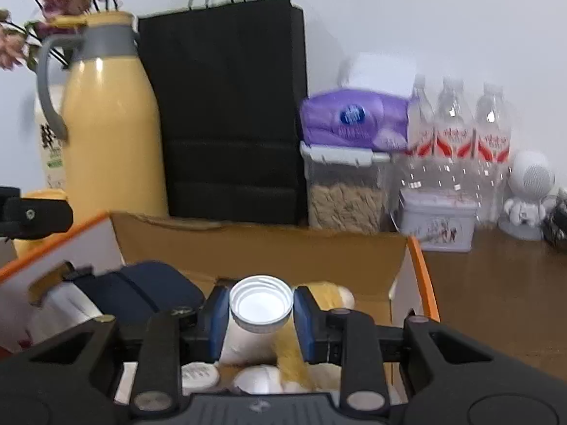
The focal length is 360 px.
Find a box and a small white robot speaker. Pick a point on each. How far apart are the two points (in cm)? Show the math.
Box: pixel (347, 182), depth ≈ 44.6 cm
Small white robot speaker: pixel (531, 180), depth ≈ 43.1 cm
Offset across the image ≈ 29.7 cm
Depth offset = 44.6 − 43.1 = 1.5 cm
Straight-line distance = √(offset across the image² + depth offset²) = √(29.7² + 1.5²) = 29.7 cm
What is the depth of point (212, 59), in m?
0.473
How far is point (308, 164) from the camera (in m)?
0.458
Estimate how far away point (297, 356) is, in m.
0.198
